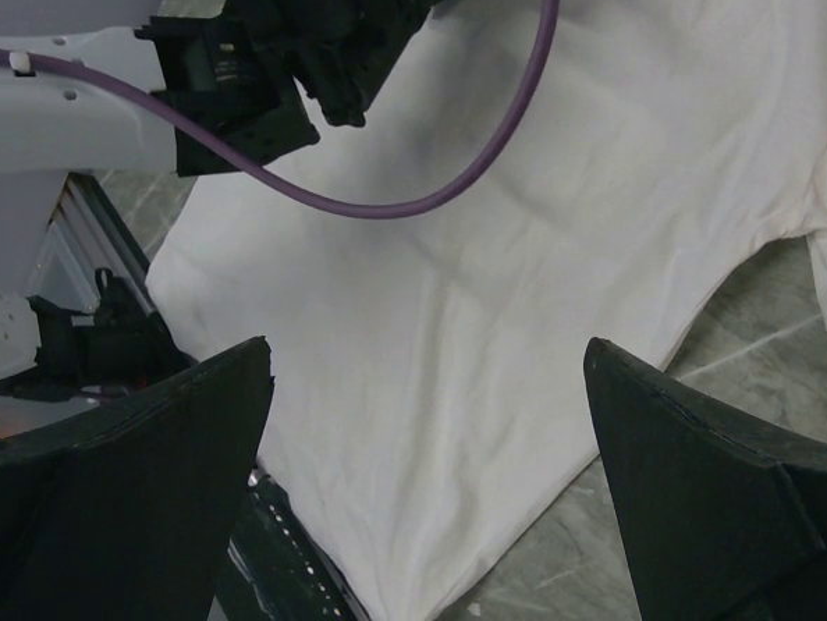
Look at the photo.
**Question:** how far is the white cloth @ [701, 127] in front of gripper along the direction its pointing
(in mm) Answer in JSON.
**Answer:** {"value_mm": 177}

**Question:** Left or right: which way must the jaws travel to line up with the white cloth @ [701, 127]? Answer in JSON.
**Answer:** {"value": "right"}

